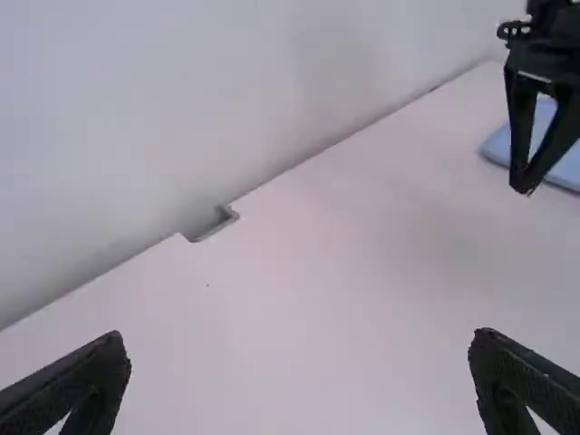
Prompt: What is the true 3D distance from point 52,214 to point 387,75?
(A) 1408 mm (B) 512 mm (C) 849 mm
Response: B

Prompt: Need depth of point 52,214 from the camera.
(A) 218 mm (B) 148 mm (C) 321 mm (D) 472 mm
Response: C

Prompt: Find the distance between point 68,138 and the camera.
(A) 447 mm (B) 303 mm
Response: B

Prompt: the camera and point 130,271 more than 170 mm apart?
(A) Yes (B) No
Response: A

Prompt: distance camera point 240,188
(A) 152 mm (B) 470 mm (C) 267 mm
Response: B

